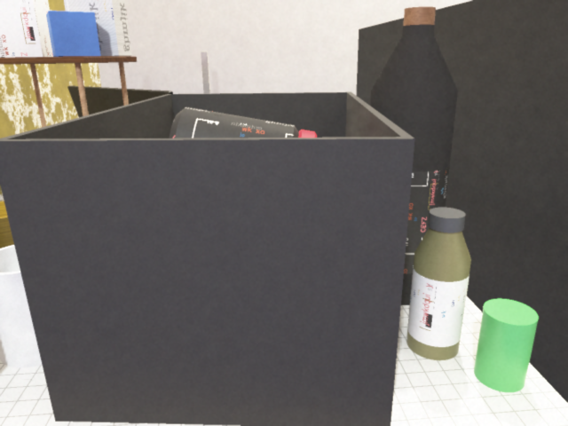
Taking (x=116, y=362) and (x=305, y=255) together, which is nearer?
(x=305, y=255)

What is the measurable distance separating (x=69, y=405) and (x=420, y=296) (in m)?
0.303

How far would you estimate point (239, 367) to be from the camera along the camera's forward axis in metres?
0.323

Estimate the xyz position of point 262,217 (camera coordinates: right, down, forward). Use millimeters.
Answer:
(-14, 3, 284)

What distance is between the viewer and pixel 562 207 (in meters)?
0.657

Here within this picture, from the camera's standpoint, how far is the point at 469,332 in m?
0.452

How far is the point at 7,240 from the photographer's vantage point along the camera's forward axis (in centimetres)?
51.9

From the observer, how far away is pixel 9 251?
1.422 feet

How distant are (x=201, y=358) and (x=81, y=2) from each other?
0.514 m

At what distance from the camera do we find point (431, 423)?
1.116 ft

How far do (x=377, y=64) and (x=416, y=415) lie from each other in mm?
1376

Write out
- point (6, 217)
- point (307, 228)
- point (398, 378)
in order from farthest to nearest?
point (6, 217) > point (398, 378) > point (307, 228)

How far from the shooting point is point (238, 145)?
269 mm

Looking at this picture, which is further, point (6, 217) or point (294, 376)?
point (6, 217)

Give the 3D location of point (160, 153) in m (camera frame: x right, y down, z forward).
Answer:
(-0.076, -0.036, 0.273)

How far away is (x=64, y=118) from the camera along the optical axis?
137.5 cm

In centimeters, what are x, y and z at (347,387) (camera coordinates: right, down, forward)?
(4.6, 12.8, 32.5)

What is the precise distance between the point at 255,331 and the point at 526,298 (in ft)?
2.029

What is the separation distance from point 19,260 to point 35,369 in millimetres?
160

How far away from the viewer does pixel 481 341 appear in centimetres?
37.7

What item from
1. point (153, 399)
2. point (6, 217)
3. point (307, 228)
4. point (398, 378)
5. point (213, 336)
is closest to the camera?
point (307, 228)

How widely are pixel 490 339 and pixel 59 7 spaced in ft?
4.994
